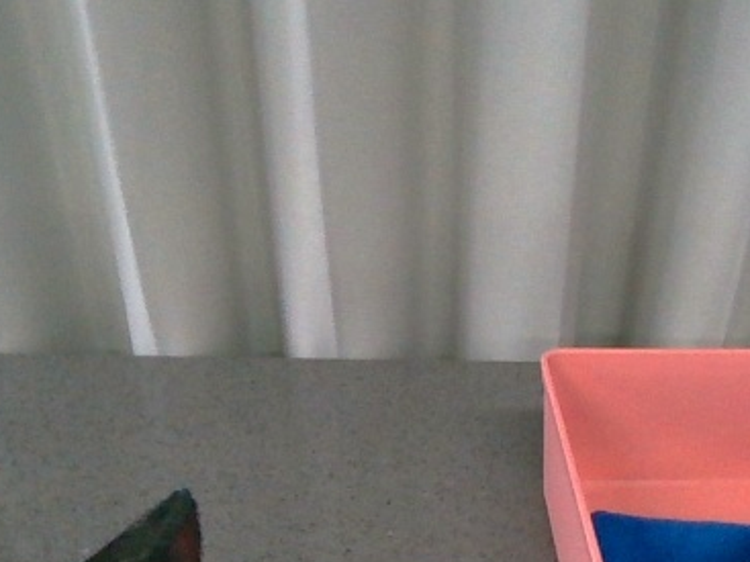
1. How far forward is the bin at pixel <573, 511>, measured from the fingertips along where the gripper points?
Options: 241 mm | 434 mm
241 mm
2. Is the bin at pixel <573, 511> further left than the gripper is?
Options: No | Yes
No
